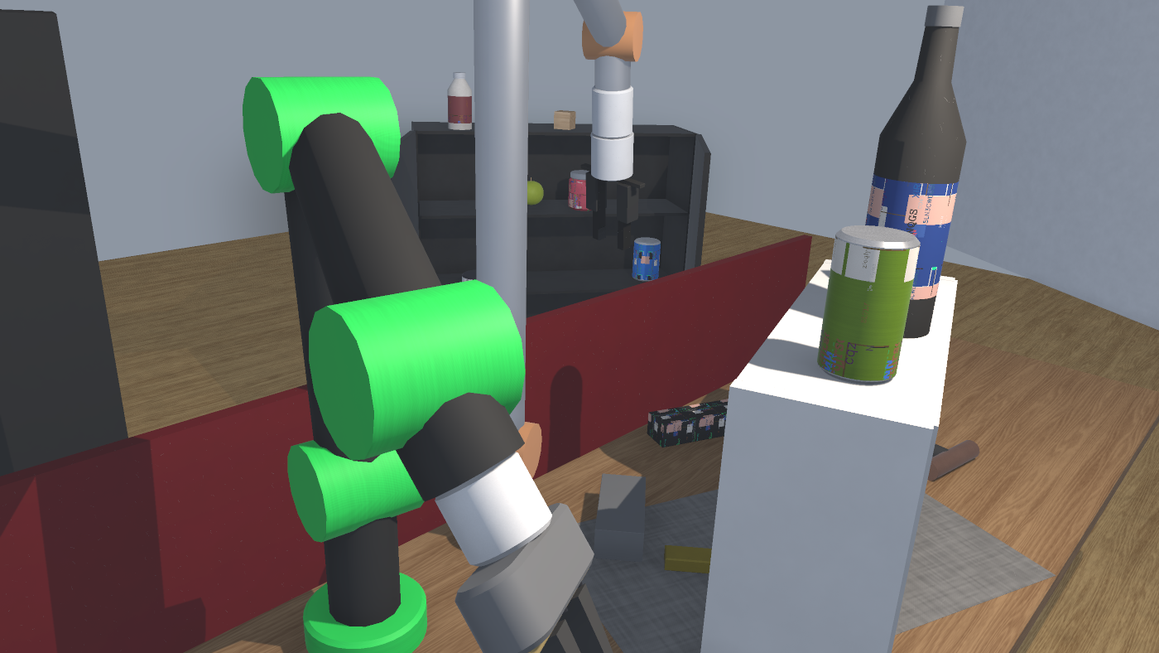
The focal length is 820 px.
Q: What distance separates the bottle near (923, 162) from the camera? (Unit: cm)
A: 74
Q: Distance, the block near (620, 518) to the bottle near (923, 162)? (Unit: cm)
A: 49
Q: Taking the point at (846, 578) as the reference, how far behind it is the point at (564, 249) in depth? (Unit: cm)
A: 166
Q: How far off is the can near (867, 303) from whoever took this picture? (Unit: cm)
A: 66
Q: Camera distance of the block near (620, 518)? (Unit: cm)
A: 92
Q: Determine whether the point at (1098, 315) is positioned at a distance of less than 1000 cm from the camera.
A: yep
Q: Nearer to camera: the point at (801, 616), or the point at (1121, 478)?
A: point at (801, 616)
